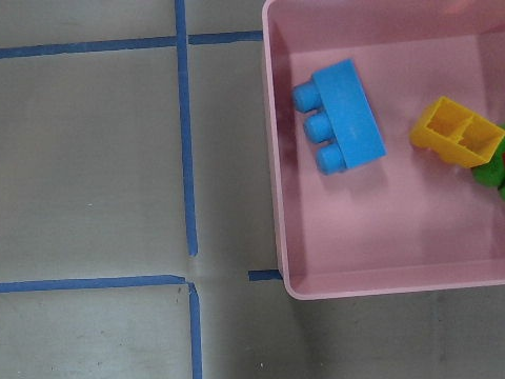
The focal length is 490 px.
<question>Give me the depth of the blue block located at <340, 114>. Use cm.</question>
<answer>44.9 cm.</answer>
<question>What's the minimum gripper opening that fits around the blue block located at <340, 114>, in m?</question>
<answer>0.060 m.</answer>
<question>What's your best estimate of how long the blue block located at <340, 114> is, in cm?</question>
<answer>9.4 cm.</answer>
